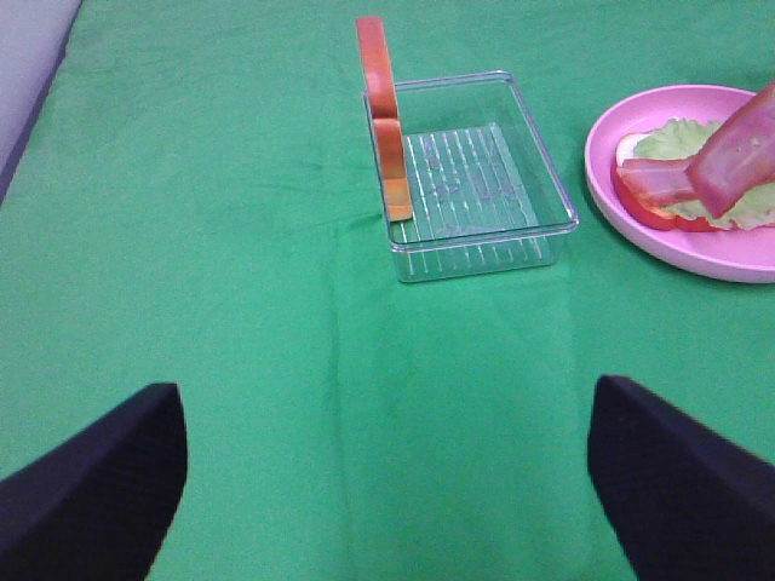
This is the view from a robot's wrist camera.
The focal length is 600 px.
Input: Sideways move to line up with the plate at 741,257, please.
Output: It's 10.4 in to the right.
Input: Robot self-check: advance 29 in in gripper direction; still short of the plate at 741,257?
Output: no
